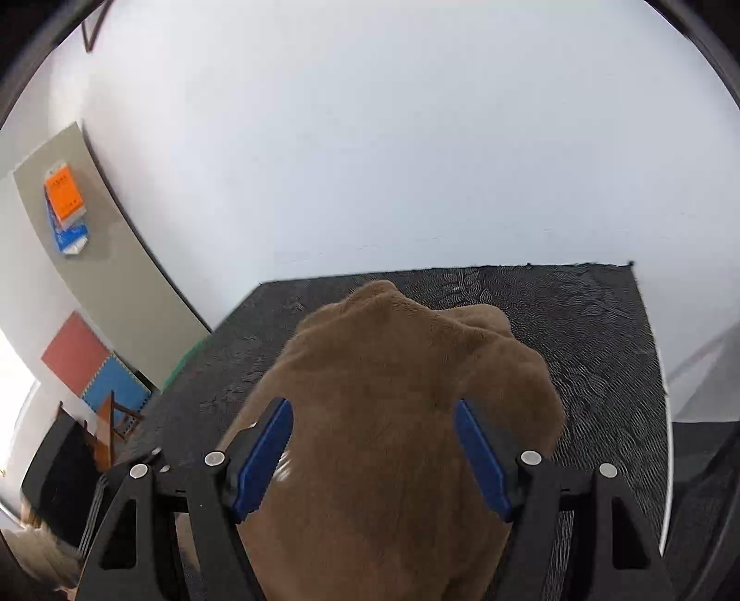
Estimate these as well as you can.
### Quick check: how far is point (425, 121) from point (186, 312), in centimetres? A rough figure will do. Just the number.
125

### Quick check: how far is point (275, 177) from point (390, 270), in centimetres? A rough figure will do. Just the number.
28

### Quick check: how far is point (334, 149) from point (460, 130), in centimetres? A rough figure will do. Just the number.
20

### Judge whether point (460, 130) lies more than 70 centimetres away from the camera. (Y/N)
N.

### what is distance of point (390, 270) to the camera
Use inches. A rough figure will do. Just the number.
20

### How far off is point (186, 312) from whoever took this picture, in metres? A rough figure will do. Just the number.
1.11

